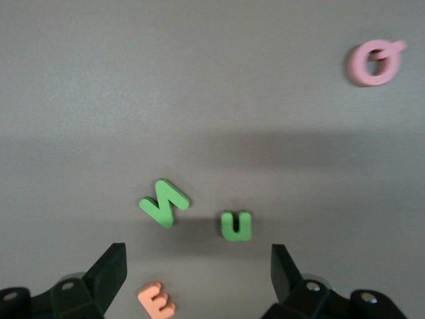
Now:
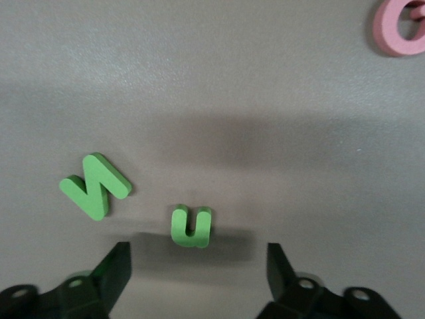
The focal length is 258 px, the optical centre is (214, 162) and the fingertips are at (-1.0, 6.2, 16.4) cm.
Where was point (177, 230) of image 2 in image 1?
[226, 229]
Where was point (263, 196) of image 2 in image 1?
[286, 196]
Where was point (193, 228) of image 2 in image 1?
[238, 226]
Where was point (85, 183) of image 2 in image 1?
[158, 201]
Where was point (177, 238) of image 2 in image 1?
[227, 235]
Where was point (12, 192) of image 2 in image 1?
[104, 213]
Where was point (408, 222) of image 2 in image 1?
[401, 205]
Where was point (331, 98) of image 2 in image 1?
[326, 119]
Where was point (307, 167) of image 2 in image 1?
[316, 171]
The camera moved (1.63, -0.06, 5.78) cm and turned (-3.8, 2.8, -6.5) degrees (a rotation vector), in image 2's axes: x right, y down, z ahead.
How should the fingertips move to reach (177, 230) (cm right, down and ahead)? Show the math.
In image 1: (226, 229)
Lens distortion: small
Without the rotation = (226, 229) rotated by (3.8, -2.8, 6.5) degrees = (207, 211)
Parallax in x = 207 - 177 = 30 px
Pixels from centre = 207 - 214 = -7 px
Depth = (focal length * move right - pixels from centre * move ahead) / parallax = (258 * 1.63 - (-7) * 5.78) / 30 = (420.54 - (-40.46)) / 30 = 461 / 30 = 15.4 cm
Right of the camera = (x - centre x) * depth / focal length = (177 - 214) * 15.4 / 258 = -2.2 cm
Down from the camera = (y - centre y) * depth / focal length = (230 - 162) * 15.4 / 258 = 4.1 cm
From the fingertips = (right, down, depth) - fingertips = (-2.2, 4.1, 15.4) - (-1.0, 6.2, 16.4) = (-1.2, -2.1, -1.0) cm
Is that point where the fingertips would close? no
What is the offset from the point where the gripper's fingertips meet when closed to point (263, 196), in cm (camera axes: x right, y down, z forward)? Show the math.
In image 1: (286, 196)
Lens distortion: small
Without the rotation = (286, 196) rotated by (3.8, -2.8, 6.5) degrees = (269, 186)
Parallax in y = 186 - 196 = -10 px
Pixels from centre = 186 - 162 = 24 px
Depth = (focal length * move down - pixels from centre * move ahead) / parallax = (258 * (-0.06) - 24 * 5.78) / (-10) = (-15.48 - 138.72) / (-10) = -154.2 / (-10) = 15.4 cm
Right of the camera = (x - centre x) * depth / focal length = (263 - 214) * 15.4 / 258 = 2.9 cm
Down from the camera = (y - centre y) * depth / focal length = (196 - 162) * 15.4 / 258 = 2.0 cm
From the fingertips = (right, down, depth) - fingertips = (2.9, 2.0, 15.4) - (-1.0, 6.2, 16.4) = (3.9, -4.2, -1.0) cm
Is that point where the fingertips would close? no
